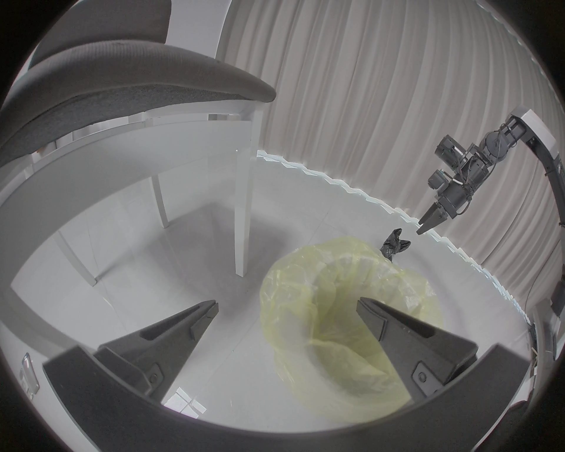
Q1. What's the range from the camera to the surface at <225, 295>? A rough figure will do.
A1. The distance from the camera to the surface at <225, 295> is 38 cm.

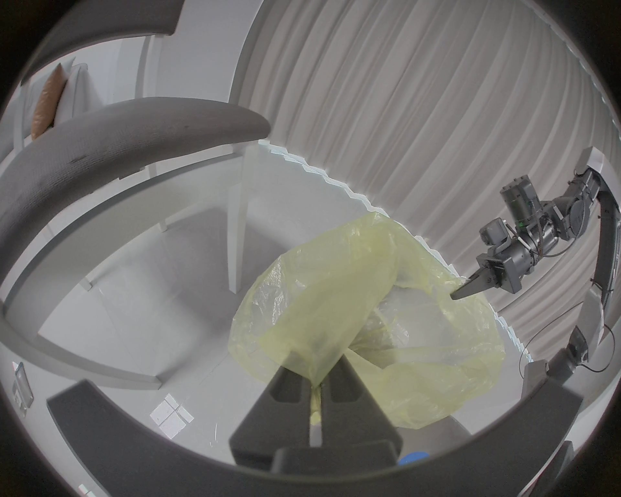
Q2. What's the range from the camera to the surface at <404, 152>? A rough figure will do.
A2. The distance from the camera to the surface at <404, 152> is 98 cm.

